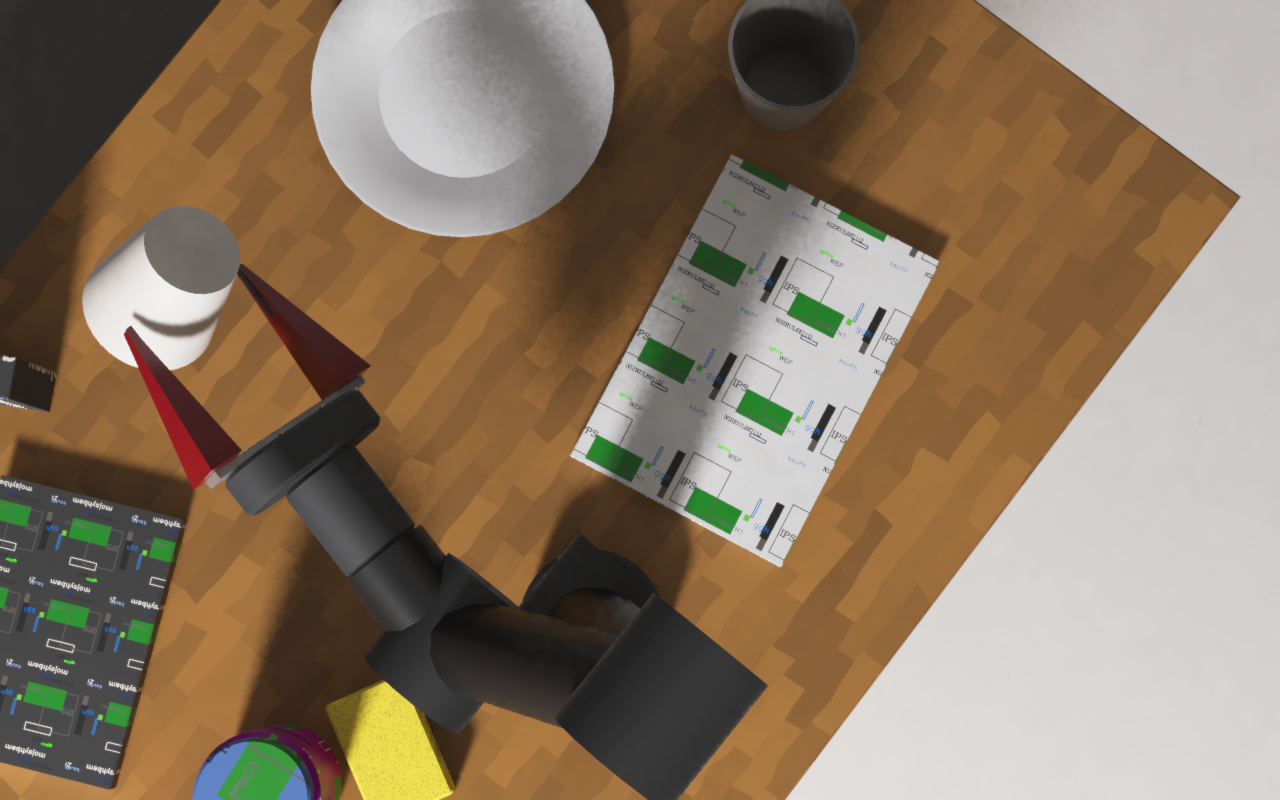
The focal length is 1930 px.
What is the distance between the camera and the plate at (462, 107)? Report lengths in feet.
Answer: 4.5
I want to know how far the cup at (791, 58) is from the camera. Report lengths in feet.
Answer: 4.5
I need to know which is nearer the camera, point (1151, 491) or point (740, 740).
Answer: point (740, 740)
